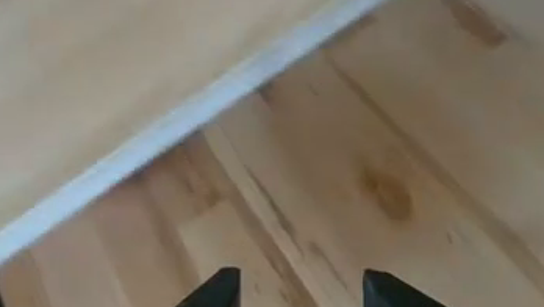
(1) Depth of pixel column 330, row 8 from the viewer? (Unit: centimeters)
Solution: 15.5 cm
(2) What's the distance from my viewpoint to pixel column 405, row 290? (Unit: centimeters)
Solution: 9.1 cm
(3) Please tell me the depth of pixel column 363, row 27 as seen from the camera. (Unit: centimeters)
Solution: 33.8 cm
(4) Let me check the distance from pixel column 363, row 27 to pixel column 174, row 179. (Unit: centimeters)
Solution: 15.6 cm
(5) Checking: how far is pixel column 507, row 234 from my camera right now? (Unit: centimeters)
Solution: 25.0 cm
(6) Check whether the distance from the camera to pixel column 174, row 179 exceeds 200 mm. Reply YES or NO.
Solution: YES
